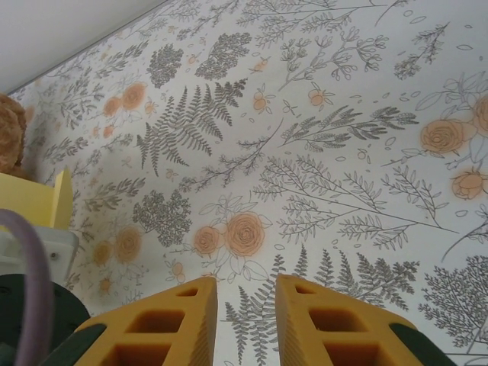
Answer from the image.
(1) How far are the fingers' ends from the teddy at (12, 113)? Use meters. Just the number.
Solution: 0.437
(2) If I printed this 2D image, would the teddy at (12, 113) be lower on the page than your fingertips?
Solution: no
